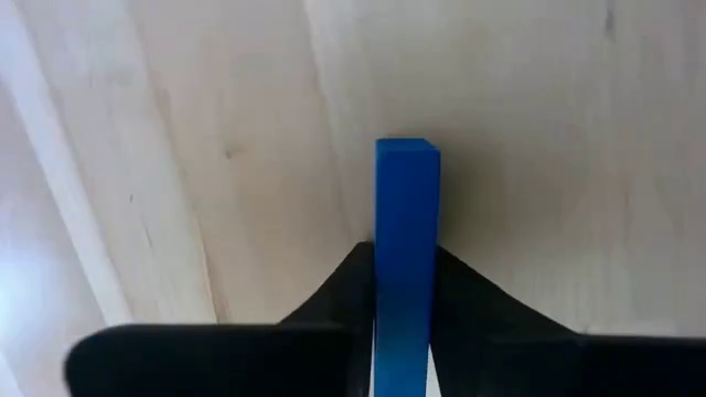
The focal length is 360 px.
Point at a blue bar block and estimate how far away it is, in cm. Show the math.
Location: (406, 221)
Edges: (375, 267), (434, 267)
Size in pixels = 434 - 375 = 59 px
True size: about 1.4 cm
Depth = focal length * true size / size in pixels = 360 * 1.4 / 59 = 8.5 cm
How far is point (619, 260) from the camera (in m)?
0.100
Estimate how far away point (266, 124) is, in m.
0.099
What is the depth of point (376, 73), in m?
0.093
